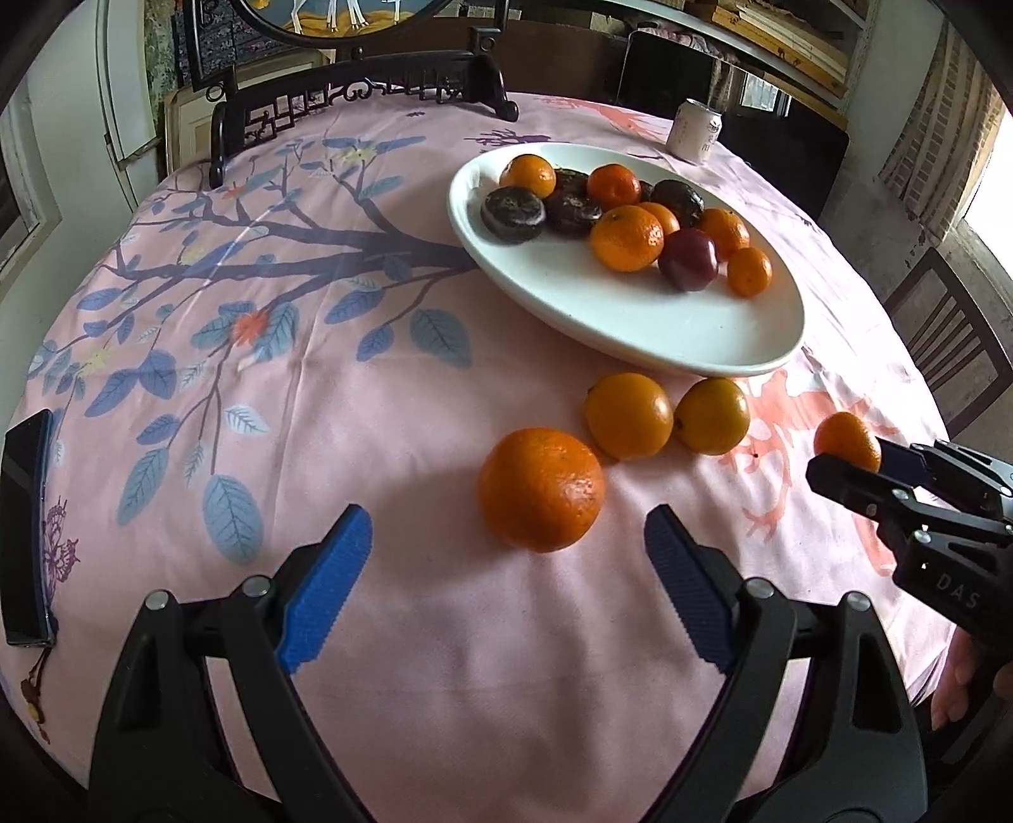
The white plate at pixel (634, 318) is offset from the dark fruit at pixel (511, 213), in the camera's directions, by 7 centimetres right, 7 centimetres down and 1 centimetre back.
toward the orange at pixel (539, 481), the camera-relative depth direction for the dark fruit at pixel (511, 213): closer
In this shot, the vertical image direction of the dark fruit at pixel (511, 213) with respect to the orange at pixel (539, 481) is up.
